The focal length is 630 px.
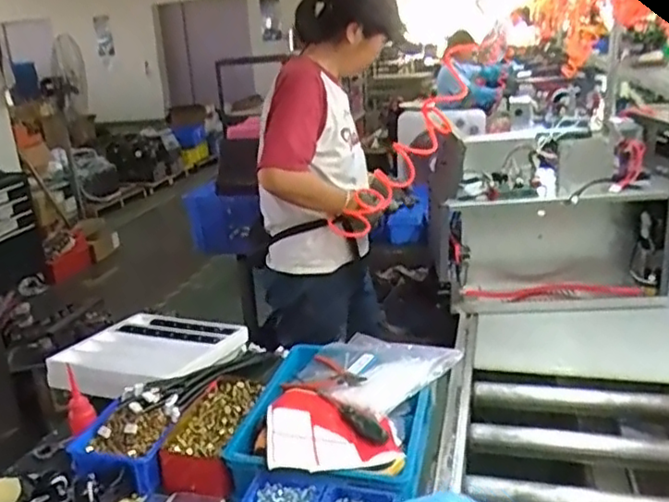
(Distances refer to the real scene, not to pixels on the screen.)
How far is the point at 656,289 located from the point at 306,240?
2.780 ft

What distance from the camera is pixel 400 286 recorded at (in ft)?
7.890

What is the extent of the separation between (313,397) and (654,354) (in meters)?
0.773

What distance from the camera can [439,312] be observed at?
214.5cm

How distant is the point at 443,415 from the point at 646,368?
498 millimetres

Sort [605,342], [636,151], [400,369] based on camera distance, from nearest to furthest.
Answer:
1. [400,369]
2. [605,342]
3. [636,151]

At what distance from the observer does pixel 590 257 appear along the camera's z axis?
175.9cm

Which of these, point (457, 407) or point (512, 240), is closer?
point (457, 407)

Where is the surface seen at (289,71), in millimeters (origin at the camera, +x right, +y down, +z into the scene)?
(-112, -444, 1569)

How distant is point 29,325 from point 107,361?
1.164m

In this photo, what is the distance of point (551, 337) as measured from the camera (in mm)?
1488

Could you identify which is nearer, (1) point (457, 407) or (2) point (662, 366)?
(1) point (457, 407)

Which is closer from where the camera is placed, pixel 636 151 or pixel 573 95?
pixel 636 151

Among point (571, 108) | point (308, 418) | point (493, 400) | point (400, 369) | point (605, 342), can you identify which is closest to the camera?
point (308, 418)

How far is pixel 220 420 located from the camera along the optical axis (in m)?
1.085

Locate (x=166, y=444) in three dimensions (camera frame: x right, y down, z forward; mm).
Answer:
(-271, 312, 1007)

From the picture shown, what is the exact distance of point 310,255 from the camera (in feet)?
5.391

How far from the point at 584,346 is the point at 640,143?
20.67 inches

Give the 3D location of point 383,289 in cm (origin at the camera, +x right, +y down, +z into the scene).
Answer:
(18.4, 14.9, 245.4)

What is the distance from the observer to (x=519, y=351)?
1.456 metres

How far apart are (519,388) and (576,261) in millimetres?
590

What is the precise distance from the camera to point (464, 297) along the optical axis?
1623 mm

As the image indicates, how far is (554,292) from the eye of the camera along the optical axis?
64.56 inches
